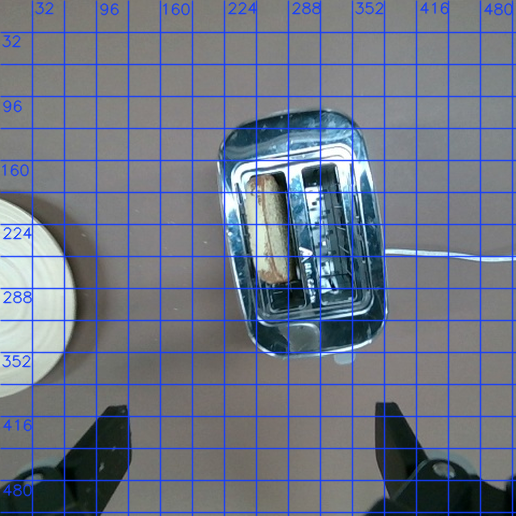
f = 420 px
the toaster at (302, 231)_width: 15.4 cm.
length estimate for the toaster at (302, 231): 24.7 cm.
